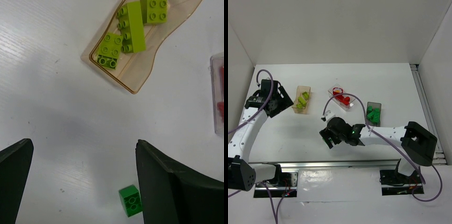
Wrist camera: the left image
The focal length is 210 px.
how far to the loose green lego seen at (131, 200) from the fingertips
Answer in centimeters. About 26.7 cm.
